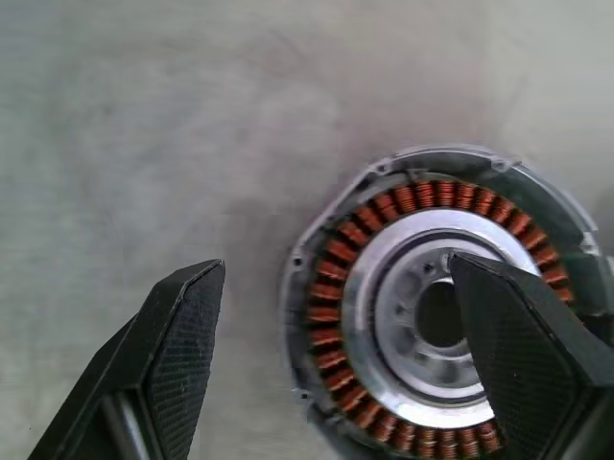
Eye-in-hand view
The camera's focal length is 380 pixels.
Question: In this photo, does the spot at (383,70) lie less than 7 centimeters from the point the shot was taken from? (yes/no)
Answer: no

Question: How far off is the spot at (398,168) from whoever took this picture? Answer in centimetres.
Answer: about 11.4 centimeters

Question: How far back from the lens is the spot at (59,365)? Answer in centimetres.
Answer: about 10.8 centimeters

Question: I'd like the distance from the camera to the spot at (224,173). Answer in centimetres.
Answer: about 11.8 centimeters

Question: Find the depth of the spot at (57,299). Answer in centimetres.
Answer: about 11.0 centimeters

Question: how far away is the spot at (431,280) from the camera in this shot
Answer in centimetres.
Answer: about 10.9 centimeters

Question: How far is the spot at (57,299) away from the spot at (431,280)? Answer in centimetres.
Answer: about 10.9 centimeters

Question: Give me the depth of the spot at (131,199). Answer in centimetres.
Answer: about 11.5 centimeters

